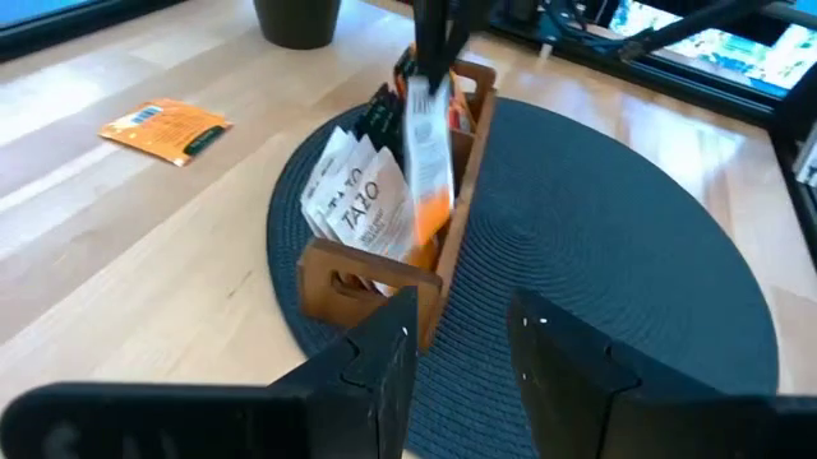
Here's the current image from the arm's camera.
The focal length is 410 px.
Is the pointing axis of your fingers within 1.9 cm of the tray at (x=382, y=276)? no
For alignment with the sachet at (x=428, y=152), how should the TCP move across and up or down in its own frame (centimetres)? 0.2 cm to the left, 2.1 cm up
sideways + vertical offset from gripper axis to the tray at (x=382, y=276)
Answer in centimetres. 2.5 cm to the left, 3.2 cm down
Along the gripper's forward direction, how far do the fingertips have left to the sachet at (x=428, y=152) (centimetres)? approx. 12.6 cm
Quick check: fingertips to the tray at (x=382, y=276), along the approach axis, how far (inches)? approx. 3.3 in
